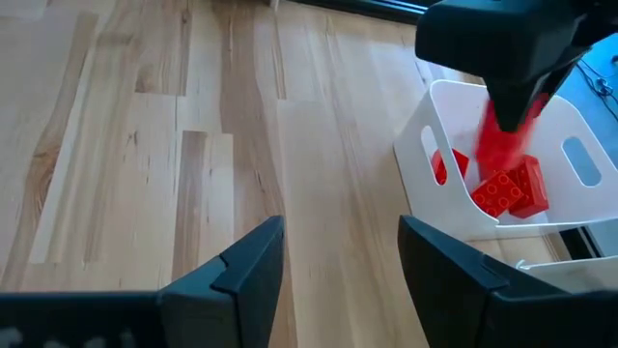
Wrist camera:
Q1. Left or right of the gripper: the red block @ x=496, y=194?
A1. right

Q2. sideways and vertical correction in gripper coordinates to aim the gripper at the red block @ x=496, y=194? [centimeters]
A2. right by 18.3 cm, then down by 8.1 cm

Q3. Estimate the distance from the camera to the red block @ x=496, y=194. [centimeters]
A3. 33.2 cm

